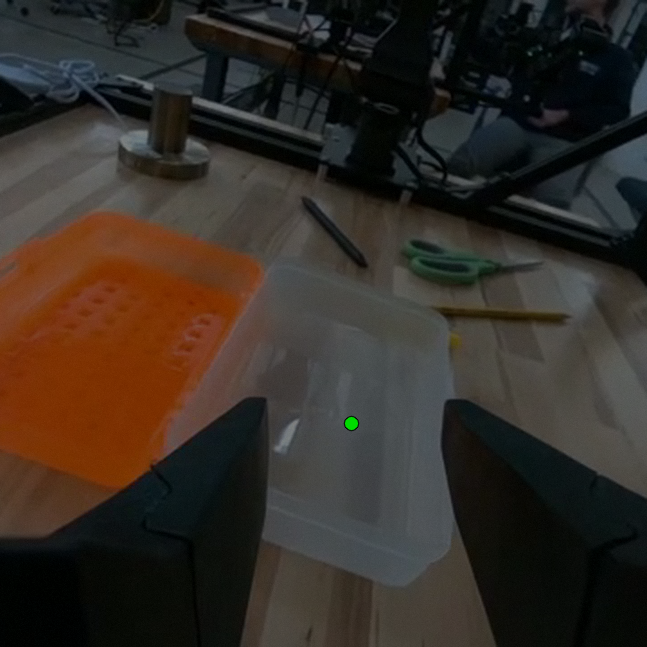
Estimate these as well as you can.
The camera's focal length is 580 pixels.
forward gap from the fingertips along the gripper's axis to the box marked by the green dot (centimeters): 21.5
